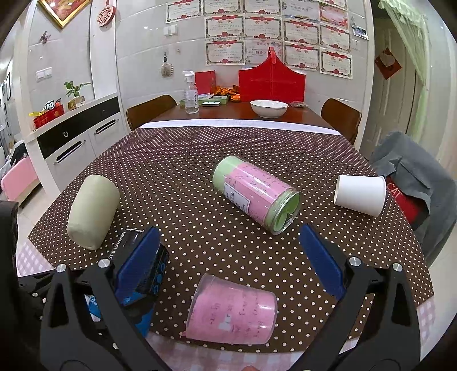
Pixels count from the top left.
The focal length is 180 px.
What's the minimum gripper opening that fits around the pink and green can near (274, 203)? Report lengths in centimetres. ~6.4 cm
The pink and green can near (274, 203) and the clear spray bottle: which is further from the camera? the clear spray bottle
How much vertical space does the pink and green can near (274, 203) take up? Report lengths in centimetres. ~6.7 cm
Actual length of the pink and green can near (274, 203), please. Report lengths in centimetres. ~14.7 cm
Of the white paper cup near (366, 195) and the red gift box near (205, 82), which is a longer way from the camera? the red gift box
